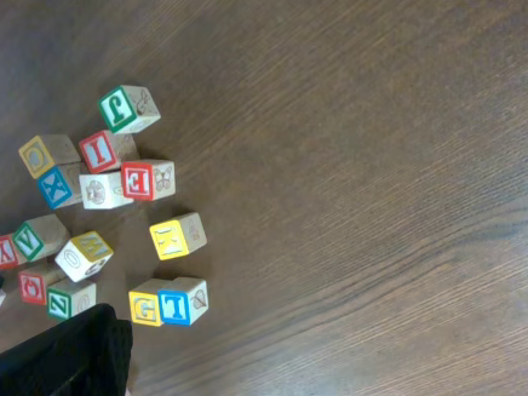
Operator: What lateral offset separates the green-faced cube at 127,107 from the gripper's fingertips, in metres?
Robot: left by 0.151 m
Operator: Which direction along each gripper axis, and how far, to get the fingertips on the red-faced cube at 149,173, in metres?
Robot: left by 0.136 m / down by 0.053 m / forward by 0.223 m
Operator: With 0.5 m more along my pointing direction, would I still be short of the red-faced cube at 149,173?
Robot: no
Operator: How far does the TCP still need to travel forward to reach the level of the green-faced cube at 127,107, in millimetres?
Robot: 239 mm
